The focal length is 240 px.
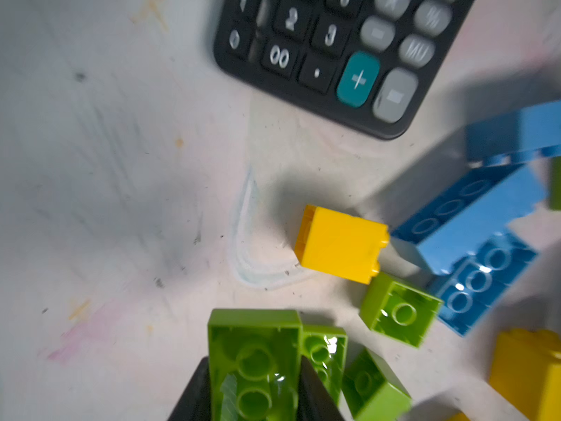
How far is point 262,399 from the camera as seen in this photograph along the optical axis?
71 mm

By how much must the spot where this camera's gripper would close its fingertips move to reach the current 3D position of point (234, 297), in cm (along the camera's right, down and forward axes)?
(-2.0, -0.2, 6.6)

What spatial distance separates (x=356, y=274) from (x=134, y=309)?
0.147m

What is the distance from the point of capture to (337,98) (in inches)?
5.06

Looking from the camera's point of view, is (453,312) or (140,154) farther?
(453,312)

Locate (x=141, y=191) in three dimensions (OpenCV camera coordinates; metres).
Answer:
(-0.089, -0.011, 0.142)

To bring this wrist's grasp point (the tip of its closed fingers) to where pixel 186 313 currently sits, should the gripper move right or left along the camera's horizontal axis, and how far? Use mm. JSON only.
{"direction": "left", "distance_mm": 54}

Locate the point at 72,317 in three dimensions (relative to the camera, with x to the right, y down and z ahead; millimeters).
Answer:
(-148, 70, 146)

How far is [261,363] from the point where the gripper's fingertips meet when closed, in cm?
2.2

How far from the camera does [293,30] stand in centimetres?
11.8

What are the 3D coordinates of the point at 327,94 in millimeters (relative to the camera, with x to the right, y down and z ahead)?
(23, -54, 128)

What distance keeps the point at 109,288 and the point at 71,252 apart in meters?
0.034

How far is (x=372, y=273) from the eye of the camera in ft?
0.435

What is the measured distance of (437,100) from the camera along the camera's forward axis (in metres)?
0.154

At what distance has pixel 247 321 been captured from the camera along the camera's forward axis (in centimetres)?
7.2

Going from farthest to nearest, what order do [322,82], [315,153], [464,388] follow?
[464,388], [315,153], [322,82]

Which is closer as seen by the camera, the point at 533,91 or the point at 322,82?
the point at 322,82

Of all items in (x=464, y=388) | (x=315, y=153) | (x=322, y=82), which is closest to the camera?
(x=322, y=82)

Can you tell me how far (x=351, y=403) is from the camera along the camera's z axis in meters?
0.151

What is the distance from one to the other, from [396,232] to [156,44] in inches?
6.89

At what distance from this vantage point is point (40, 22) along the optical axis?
129 mm

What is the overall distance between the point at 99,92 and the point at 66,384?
0.643 feet

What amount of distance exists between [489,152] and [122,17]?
21.6 centimetres

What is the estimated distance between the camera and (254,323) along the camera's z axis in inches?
2.80

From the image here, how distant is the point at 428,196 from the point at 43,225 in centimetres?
25.0

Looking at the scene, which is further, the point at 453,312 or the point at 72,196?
the point at 453,312

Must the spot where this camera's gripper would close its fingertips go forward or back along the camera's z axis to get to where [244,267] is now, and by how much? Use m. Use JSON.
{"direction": "forward", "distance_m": 0.064}
